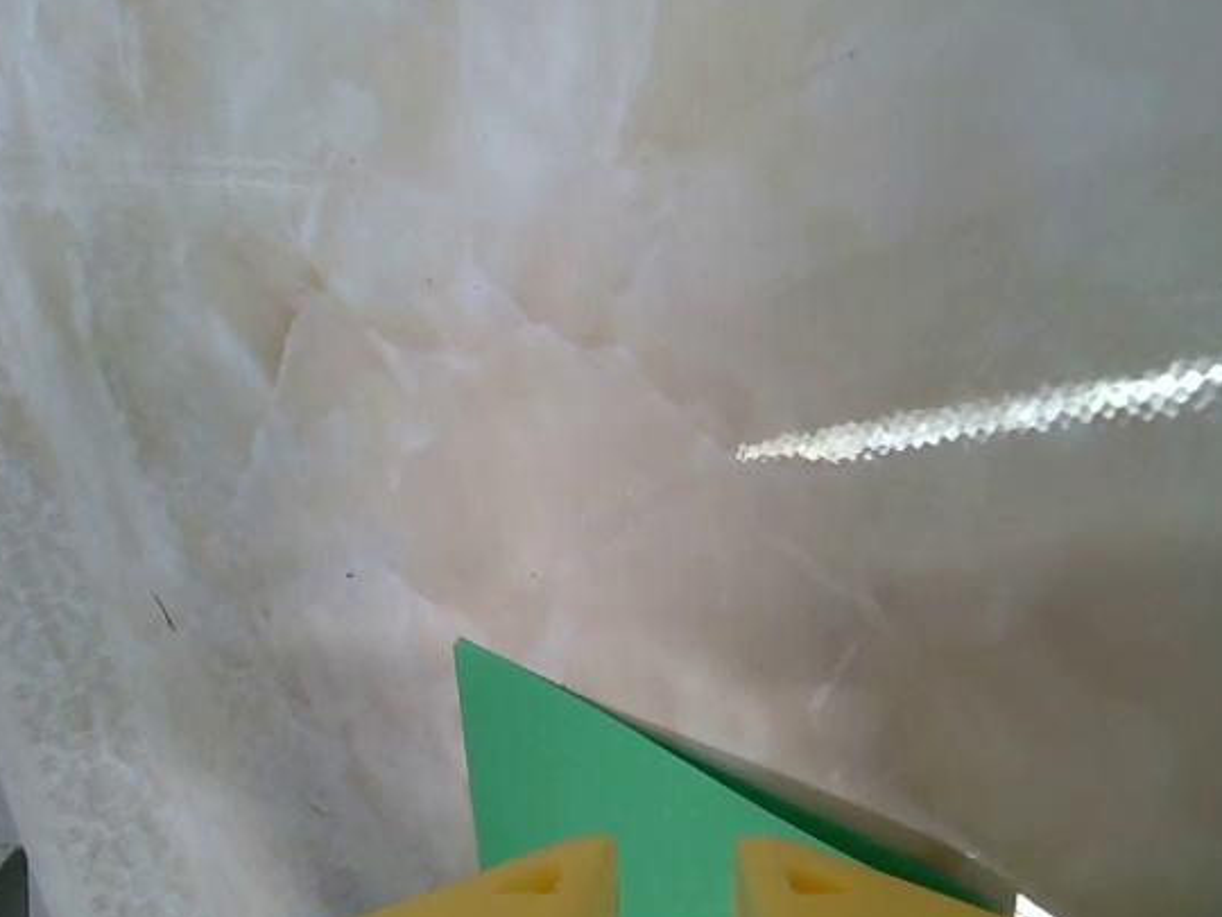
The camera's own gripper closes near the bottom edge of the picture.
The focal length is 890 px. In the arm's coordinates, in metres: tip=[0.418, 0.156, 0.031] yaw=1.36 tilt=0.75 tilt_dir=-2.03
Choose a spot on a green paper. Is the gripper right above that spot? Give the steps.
Green paper: at (564, 770)
Where the gripper would land: (793, 795)
Offset right in the picture ≈ -0.042 m
Offset up in the picture ≈ -0.013 m, after correcting for the viewing angle (in raw pixels, the point is above the landing spot)
Picture right, in the arm's axes = (cos(yaw), sin(yaw)) = (cos(1.36), sin(1.36)) = (0.209, 0.978)
Picture up, in the arm's axes = (-sin(yaw), cos(yaw)) = (-0.978, 0.209)
Move = offset right * picture right + offset up * picture up = -0.042 * (0.209, 0.978) + (-0.013) * (-0.978, 0.209) = (0.004, -0.044) m
Target = tip + move = (0.418, 0.156) + (0.004, -0.044) = (0.422, 0.112) m
Distance to move = sqrt(0.004^2 + (-0.044)^2) = 0.044 m
Lined up (within 0.02 m)? 0.044 >= 0.02, so no
